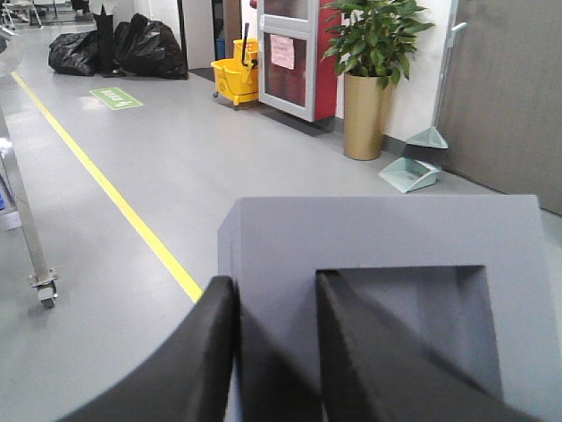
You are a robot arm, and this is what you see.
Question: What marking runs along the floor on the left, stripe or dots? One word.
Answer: Stripe

Question: Does the point at (331,31) lie farther from the camera than the point at (133,196)? Yes or no?
Answer: yes

Question: Which is farther out, the yellow mop bucket at (235,80) or the potted plant at (366,85)?
Answer: the yellow mop bucket

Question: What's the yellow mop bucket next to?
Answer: It's next to the red-framed cabinet.

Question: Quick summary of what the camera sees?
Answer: An indoor area with a grey floor, a potted plant, a red-framed cabinet, a yellow mop bucket and black bags in the back, with a grey object and dark gripper fingers up close.

